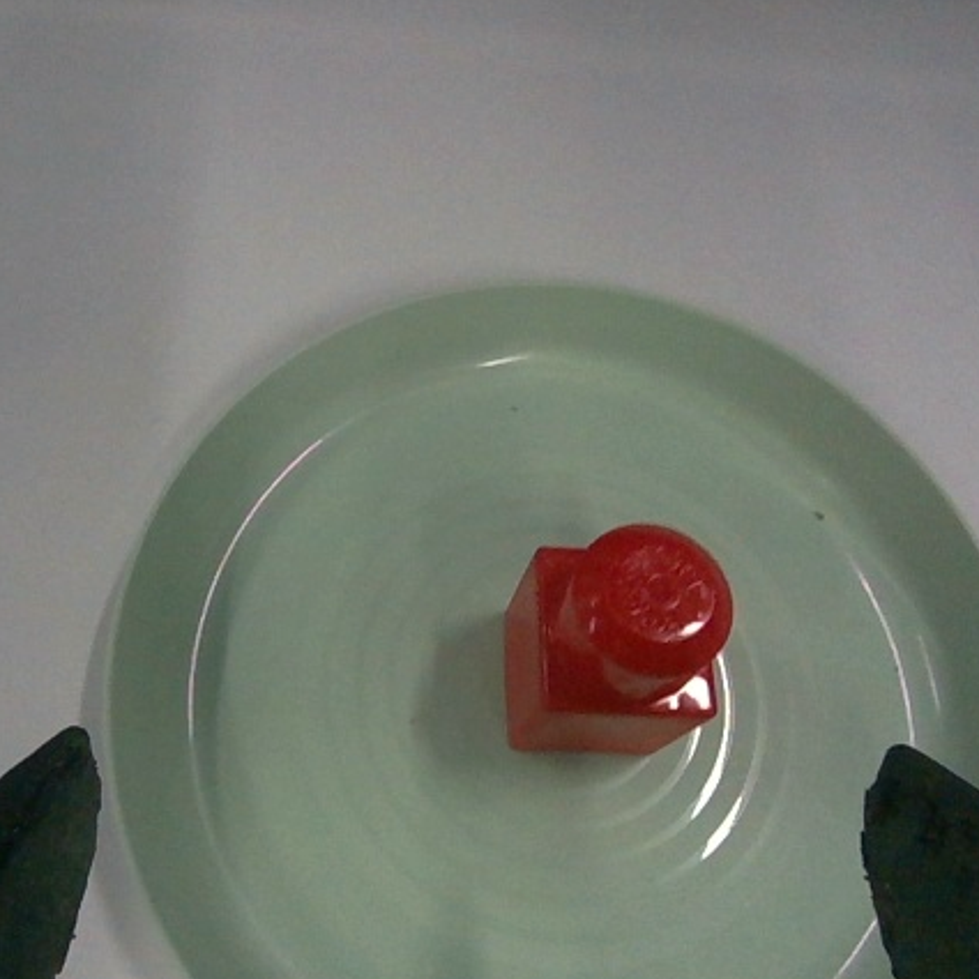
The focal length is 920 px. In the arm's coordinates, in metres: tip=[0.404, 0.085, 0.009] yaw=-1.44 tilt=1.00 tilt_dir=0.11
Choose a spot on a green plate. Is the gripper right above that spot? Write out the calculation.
Green plate: pixel (339, 901)
Where the gripper would land: (432, 869)
Offset right in the image ≈ -0.018 m
Offset up in the image ≈ -0.007 m
Image right, in the arm's axes = (cos(yaw), sin(yaw)) = (cos(-1.44), sin(-1.44)) = (0.130, -0.991)
Image up, in the arm's axes = (-sin(yaw), cos(yaw)) = (0.991, 0.130)
Move = offset right × image right + offset up × image up = -0.018 × (0.130, -0.991) + (-0.007) × (0.991, 0.130) = (-0.009, 0.017) m
New position = tip + move = (0.404, 0.085) + (-0.009, 0.017) = (0.395, 0.102) m
Distance to move = √((-0.009)² + 0.017²) = 0.019 m
Lined up (within 0.02 m)? 0.019 < 0.02, so yes
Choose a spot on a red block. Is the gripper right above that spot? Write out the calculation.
Red block: pixel (613, 646)
Where the gripper would land: (432, 869)
Offset right in the image ≈ 0.026 m
Offset up in the image ≈ 0.028 m
Image right, in the arm's axes = (cos(yaw), sin(yaw)) = (cos(-1.44), sin(-1.44)) = (0.130, -0.991)
Image up, in the arm's axes = (-sin(yaw), cos(yaw)) = (0.991, 0.130)
Move = offset right × image right + offset up × image up = 0.026 × (0.130, -0.991) + 0.028 × (0.991, 0.130) = (0.031, -0.022) m
New position = tip + move = (0.404, 0.085) + (0.031, -0.022) = (0.435, 0.063) m
Distance to move = √(0.031² + (-0.022)²) = 0.038 m
Lined up (within 0.02 m)? 0.038 ≥ 0.02, so no
